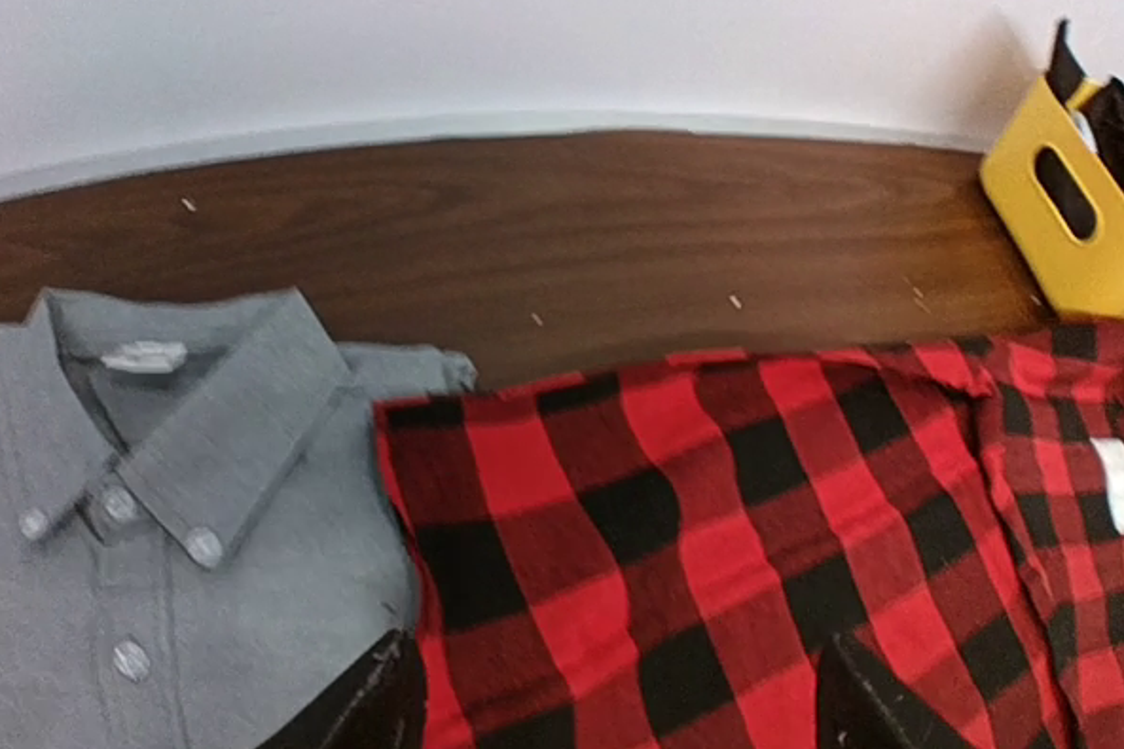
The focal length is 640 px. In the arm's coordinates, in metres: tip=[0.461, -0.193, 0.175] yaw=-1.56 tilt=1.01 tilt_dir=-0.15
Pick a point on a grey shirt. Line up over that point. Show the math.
Grey shirt: pixel (199, 558)
Where the gripper would land: (530, 686)
Offset right in the picture ≈ -0.119 m
Offset up in the picture ≈ 0.027 m
Picture right, in the arm's axes = (cos(yaw), sin(yaw)) = (cos(-1.56), sin(-1.56)) = (0.011, -1.000)
Picture up, in the arm's axes = (-sin(yaw), cos(yaw)) = (1.000, 0.011)
Move = offset right × picture right + offset up × picture up = -0.119 × (0.011, -1.000) + 0.027 × (1.000, 0.011) = (0.026, 0.119) m
New position = tip + move = (0.461, -0.193) + (0.026, 0.119) = (0.487, -0.074) m
Length of the move = √(0.026² + 0.119²) = 0.122 m
Lined up to begin with (within 0.02 m)? 0.122 ≥ 0.02, so no
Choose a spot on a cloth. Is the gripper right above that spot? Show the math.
Cloth: pixel (649, 539)
Where the gripper would land: (530, 686)
Offset right in the picture ≈ 0.050 m
Offset up in the picture ≈ 0.063 m
Picture right, in the arm's axes = (cos(yaw), sin(yaw)) = (cos(-1.56), sin(-1.56)) = (0.011, -1.000)
Picture up, in the arm's axes = (-sin(yaw), cos(yaw)) = (1.000, 0.011)
Move = offset right × picture right + offset up × picture up = 0.050 × (0.011, -1.000) + 0.063 × (1.000, 0.011) = (0.064, -0.049) m
New position = tip + move = (0.461, -0.193) + (0.064, -0.049) = (0.525, -0.242) m
Length of the move = √(0.064² + (-0.049)²) = 0.081 m
Lined up (within 0.02 m)? 0.081 ≥ 0.02, so no
